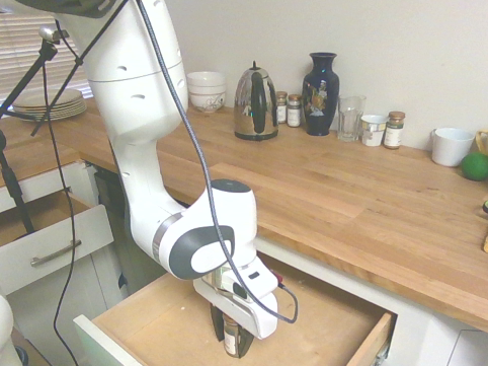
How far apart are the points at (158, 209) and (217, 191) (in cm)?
9.6
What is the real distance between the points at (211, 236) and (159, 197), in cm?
12.8
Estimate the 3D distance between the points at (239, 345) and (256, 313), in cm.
13.0
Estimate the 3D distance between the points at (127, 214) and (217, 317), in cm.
27.7
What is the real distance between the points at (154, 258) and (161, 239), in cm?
4.4
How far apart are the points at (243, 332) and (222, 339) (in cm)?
9.7
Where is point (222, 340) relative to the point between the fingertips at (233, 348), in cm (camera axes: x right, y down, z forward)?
-2.3, -1.3, 1.1
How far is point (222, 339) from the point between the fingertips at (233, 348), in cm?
2.9
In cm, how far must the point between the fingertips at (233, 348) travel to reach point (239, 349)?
4.2
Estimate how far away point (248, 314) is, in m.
0.671
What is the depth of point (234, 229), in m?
0.594
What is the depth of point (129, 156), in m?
0.546
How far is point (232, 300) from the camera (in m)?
0.695
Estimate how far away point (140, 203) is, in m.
0.608
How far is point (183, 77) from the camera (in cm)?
44.2
